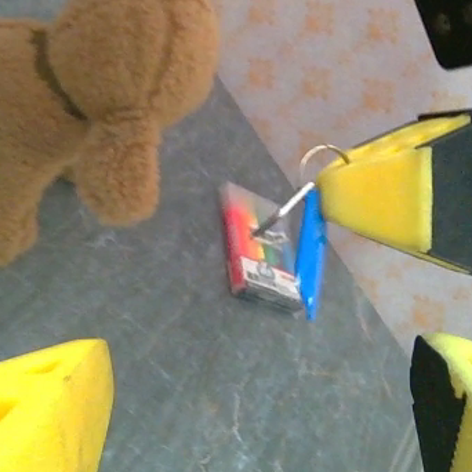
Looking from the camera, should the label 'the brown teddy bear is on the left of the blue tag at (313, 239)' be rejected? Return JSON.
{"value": "no"}
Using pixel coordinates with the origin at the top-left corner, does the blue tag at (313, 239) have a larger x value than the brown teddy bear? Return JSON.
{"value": "yes"}
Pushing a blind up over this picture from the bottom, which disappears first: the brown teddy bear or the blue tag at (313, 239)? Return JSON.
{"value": "the blue tag"}
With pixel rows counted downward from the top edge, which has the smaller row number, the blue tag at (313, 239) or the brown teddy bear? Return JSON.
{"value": "the brown teddy bear"}
